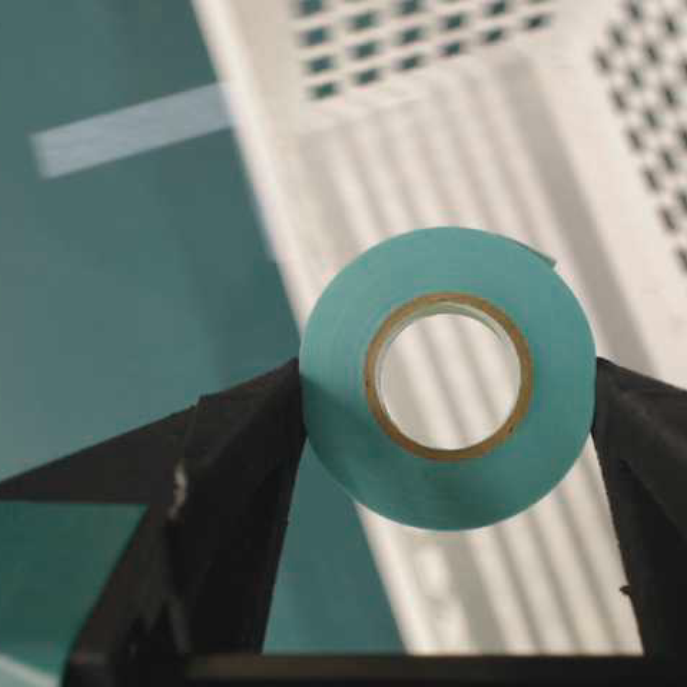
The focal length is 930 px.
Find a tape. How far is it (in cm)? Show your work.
Pixel: (425, 272)
Edges: (447, 228), (447, 528)
Size in the image = 528 - 228 = 300 px
Real size ≈ 4.8 cm
Distance = focal length × real size / size in the image = 930 × 4.8 / 300 = 14.9 cm
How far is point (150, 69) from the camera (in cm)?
34.6
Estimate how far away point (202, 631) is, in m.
0.114
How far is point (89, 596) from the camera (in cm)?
7.8
